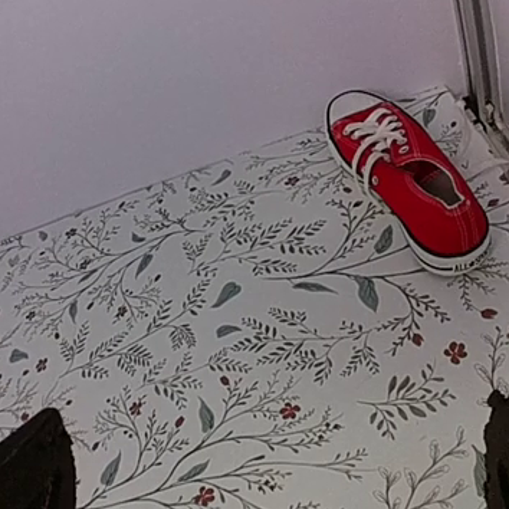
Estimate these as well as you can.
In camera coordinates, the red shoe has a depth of 430 millimetres.
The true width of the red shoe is 63 millimetres.
